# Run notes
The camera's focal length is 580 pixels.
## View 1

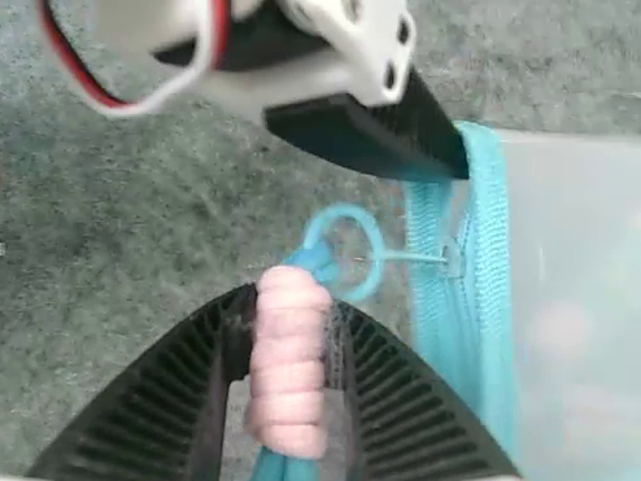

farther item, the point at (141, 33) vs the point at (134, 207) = The point at (134, 207)
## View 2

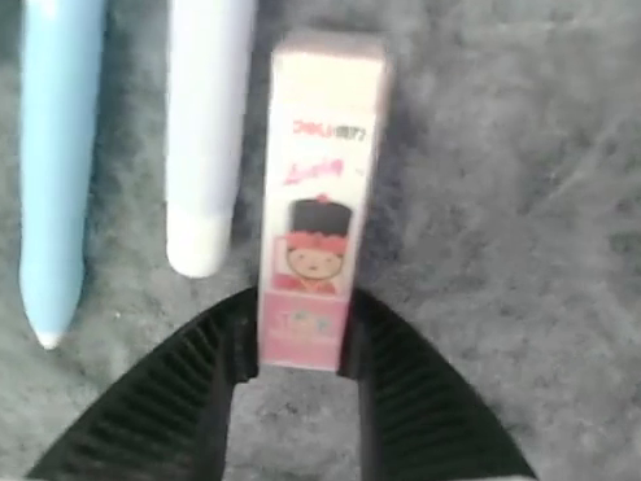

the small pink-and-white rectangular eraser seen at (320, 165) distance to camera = 9 cm
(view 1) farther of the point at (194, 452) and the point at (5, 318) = The point at (5, 318)
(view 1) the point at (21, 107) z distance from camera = 22 cm
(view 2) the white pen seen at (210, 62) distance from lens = 8 cm
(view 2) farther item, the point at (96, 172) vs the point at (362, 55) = The point at (96, 172)
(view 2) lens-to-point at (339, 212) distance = 9 cm
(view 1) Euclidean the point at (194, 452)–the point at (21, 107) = 18 cm
